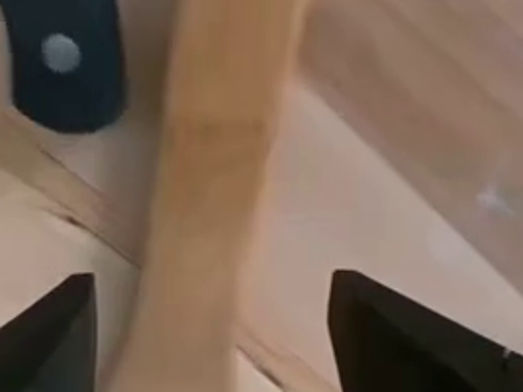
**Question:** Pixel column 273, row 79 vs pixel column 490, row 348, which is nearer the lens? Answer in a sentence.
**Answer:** Looking at pixel column 273, row 79 and pixel column 490, row 348, the camera sits closer to pixel column 490, row 348.

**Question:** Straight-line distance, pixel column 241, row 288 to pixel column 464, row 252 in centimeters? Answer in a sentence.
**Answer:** The distance of pixel column 241, row 288 from pixel column 464, row 252 is about 6 cm.

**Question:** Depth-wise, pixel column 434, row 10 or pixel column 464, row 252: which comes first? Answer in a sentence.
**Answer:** Between pixel column 434, row 10 and pixel column 464, row 252, the lens is nearest to pixel column 434, row 10.

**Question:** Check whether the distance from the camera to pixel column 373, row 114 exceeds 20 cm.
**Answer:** No

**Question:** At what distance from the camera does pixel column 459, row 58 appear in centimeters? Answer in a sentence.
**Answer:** Pixel column 459, row 58 sits 15 cm from the camera.

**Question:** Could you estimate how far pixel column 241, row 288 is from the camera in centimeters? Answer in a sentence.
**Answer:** Seen from the camera, pixel column 241, row 288 lies at a depth of 15 cm.

